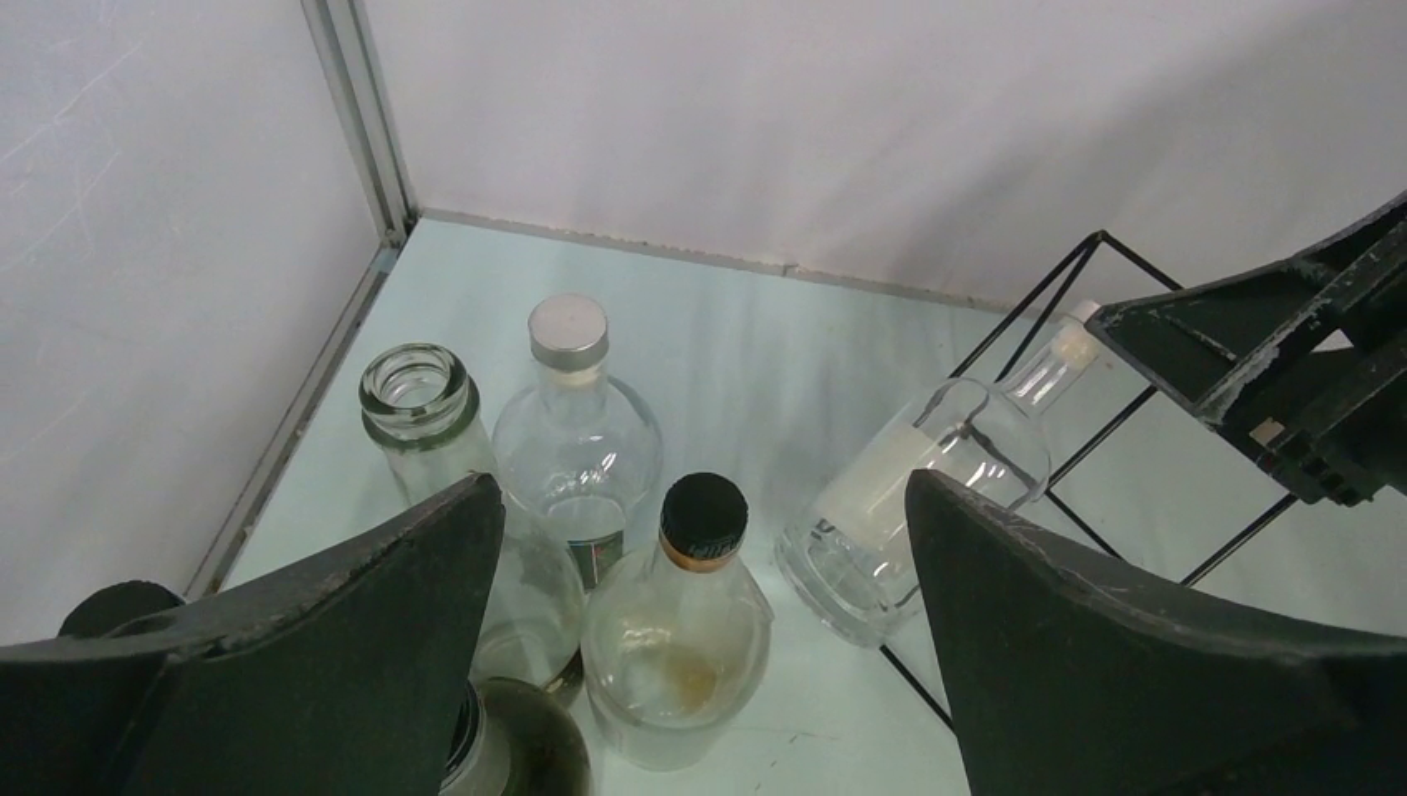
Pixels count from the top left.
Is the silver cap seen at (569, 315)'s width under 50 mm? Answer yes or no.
Yes

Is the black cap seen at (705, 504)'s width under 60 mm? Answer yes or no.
Yes

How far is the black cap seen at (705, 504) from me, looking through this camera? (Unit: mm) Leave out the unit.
234

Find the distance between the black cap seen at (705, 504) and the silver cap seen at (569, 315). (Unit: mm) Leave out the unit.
112

